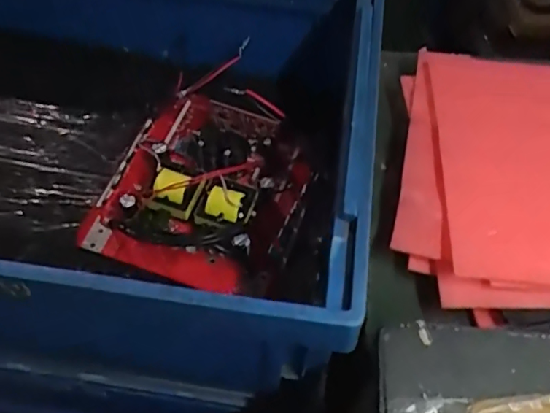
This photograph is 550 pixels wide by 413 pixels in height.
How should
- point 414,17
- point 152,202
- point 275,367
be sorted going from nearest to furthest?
point 275,367, point 152,202, point 414,17

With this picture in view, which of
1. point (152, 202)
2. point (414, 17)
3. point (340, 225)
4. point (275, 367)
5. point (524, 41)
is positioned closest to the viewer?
point (340, 225)

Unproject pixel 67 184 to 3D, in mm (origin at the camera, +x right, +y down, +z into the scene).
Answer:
(-191, -20, 503)

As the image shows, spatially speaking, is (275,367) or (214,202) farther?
(214,202)

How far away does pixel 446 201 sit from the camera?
0.472m

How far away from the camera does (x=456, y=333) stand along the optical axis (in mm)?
342

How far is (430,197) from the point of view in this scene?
1.551 feet

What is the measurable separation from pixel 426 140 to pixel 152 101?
0.268 metres

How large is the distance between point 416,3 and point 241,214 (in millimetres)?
1097

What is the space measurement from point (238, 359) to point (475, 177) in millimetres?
263

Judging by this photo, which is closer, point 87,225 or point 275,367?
point 275,367

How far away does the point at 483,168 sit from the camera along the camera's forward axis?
1.622 feet

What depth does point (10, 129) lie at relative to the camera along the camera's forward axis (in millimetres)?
516

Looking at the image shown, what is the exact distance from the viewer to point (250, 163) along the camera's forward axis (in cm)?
50.7

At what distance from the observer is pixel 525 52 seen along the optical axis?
1.086m

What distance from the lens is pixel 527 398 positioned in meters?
0.319

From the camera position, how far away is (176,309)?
316 mm

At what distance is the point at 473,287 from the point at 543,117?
0.205 meters

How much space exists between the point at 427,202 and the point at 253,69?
22.8 cm

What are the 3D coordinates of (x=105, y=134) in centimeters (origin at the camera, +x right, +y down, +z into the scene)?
(-16.0, -6.8, 51.7)

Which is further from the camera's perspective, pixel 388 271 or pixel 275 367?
pixel 388 271

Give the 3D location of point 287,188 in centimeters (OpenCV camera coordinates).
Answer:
(1.1, -1.7, 51.3)

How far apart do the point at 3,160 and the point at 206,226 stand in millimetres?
204
